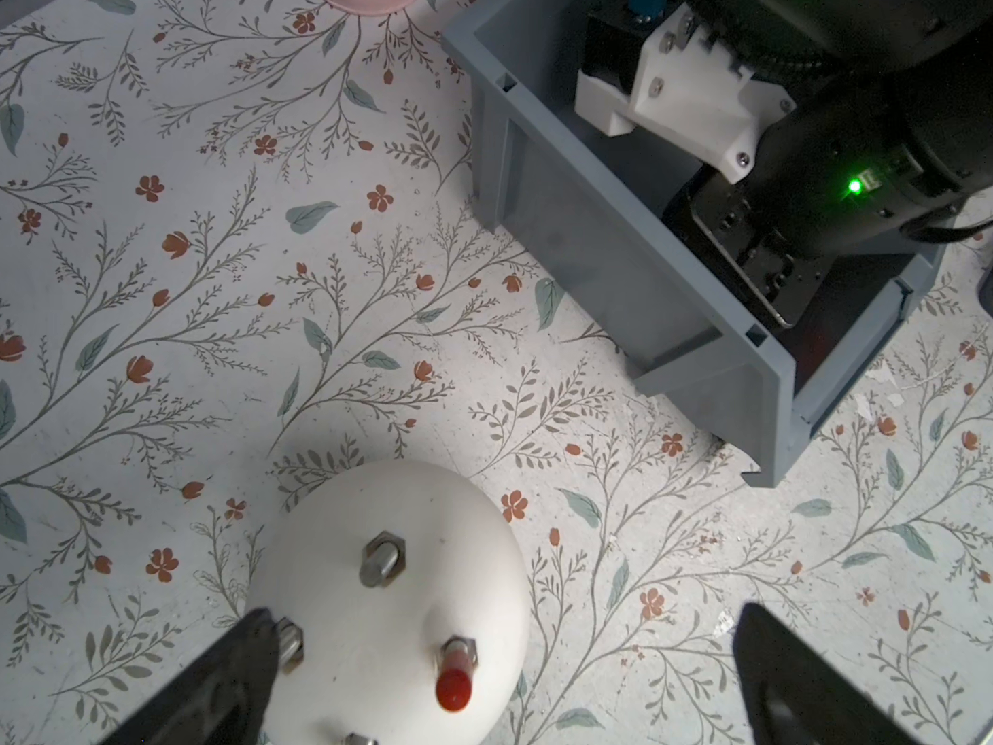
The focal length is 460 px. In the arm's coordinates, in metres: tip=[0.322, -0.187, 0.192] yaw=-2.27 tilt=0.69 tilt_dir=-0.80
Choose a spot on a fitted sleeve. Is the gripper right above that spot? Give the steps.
Fitted sleeve: at (454, 691)
Spot straight below the gripper: (482, 566)
Offset right in the image ~ -0.010 m
Offset up in the image ~ -0.027 m
Image right, in the arm's axes = (cos(yaw), sin(yaw)) = (cos(-2.27), sin(-2.27)) = (-0.644, -0.765)
Image up, in the arm's axes = (-sin(yaw), cos(yaw)) = (0.765, -0.644)
Move = offset right * image right + offset up * image up = -0.010 * (-0.644, -0.765) + (-0.027) * (0.765, -0.644) = (-0.014, 0.025) m
Goal = tip + move = (0.322, -0.187) + (-0.014, 0.025) = (0.308, -0.162) m
Length of the move = sqrt((-0.014)**2 + 0.025**2) = 0.029 m
Lined up (within 0.02 m)? 0.029 >= 0.02, so no
